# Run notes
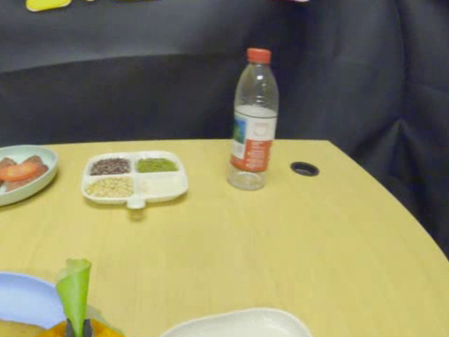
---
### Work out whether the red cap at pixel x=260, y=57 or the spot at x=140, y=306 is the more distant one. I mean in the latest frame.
The red cap at pixel x=260, y=57.

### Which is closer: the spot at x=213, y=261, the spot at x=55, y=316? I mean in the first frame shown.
The spot at x=55, y=316.

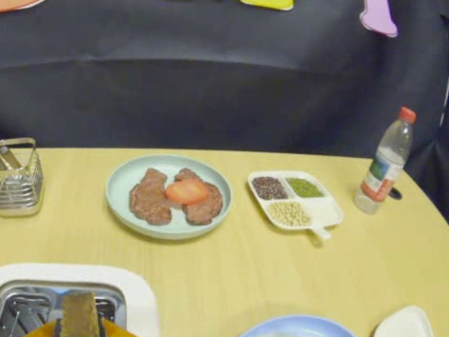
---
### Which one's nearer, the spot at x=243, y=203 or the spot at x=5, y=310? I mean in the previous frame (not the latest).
The spot at x=5, y=310.

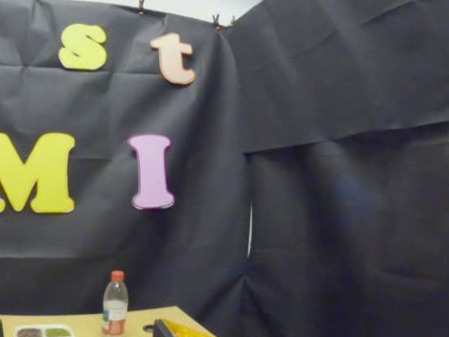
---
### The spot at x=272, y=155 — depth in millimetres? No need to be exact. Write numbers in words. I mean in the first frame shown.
Six hundred twenty-two millimetres.

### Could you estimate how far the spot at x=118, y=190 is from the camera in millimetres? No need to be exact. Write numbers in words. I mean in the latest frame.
One thousand twenty-seven millimetres.

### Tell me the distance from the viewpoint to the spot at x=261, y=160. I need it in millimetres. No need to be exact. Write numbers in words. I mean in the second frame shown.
Six hundred seventy-nine millimetres.

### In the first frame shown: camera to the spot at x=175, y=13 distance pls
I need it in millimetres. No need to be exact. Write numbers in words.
Six hundred sixty-three millimetres.

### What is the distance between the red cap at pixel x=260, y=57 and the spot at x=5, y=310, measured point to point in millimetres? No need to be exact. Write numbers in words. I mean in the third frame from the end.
Four hundred fifty-four millimetres.

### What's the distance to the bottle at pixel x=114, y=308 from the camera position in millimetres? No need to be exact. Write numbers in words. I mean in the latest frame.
Six hundred twenty-six millimetres.

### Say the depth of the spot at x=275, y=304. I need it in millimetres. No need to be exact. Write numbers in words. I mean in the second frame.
Three hundred fifty-eight millimetres.

